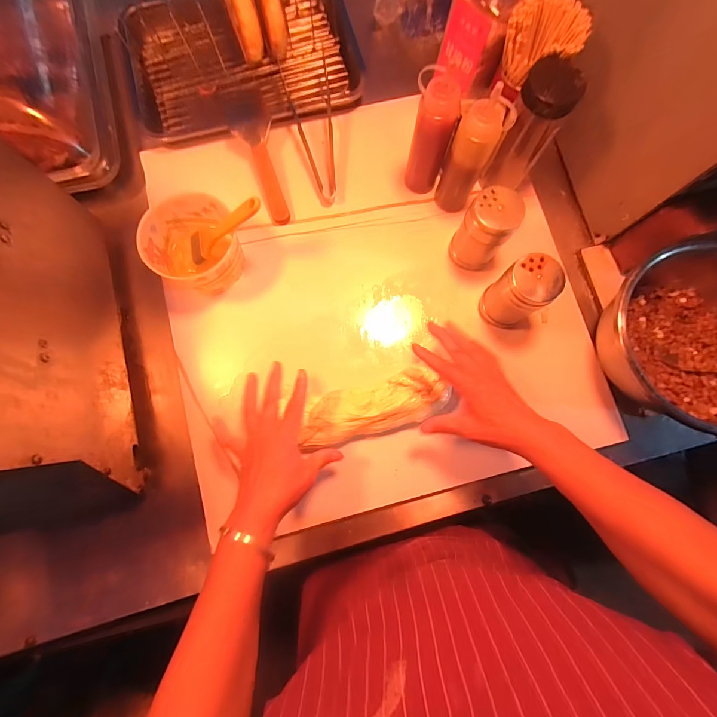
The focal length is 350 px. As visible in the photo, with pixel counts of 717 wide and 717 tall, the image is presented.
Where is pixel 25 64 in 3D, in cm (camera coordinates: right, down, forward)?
(-46.9, -41.4, 49.8)

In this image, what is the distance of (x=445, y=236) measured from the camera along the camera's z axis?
1.687 feet

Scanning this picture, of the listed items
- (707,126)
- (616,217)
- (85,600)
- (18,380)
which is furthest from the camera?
(616,217)

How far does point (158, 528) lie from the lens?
0.463 m

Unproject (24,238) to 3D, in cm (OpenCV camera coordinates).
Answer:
(-33.4, -12.0, 35.3)

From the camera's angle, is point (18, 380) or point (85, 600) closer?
point (18, 380)

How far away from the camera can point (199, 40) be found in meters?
0.571

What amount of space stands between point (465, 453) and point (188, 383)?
0.388m

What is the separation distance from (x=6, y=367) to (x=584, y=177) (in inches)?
28.15

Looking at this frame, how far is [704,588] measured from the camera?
0.254m

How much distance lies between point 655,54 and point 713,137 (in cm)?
12.0

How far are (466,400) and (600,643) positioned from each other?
8.24 inches

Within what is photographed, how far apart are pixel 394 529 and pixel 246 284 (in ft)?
1.287

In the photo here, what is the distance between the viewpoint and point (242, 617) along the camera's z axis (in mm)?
299

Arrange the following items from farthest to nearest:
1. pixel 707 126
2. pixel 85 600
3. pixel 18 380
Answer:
pixel 85 600 > pixel 707 126 > pixel 18 380

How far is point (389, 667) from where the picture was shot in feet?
0.704

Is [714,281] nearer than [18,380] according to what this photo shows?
No

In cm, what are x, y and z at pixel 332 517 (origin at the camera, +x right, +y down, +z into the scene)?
(-3.3, 20.5, 45.4)

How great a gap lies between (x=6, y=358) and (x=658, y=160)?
700 millimetres

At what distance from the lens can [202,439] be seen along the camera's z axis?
46.7cm

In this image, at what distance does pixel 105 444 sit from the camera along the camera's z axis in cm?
39.2

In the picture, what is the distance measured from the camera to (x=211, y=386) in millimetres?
484

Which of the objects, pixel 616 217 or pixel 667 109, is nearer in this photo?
pixel 667 109
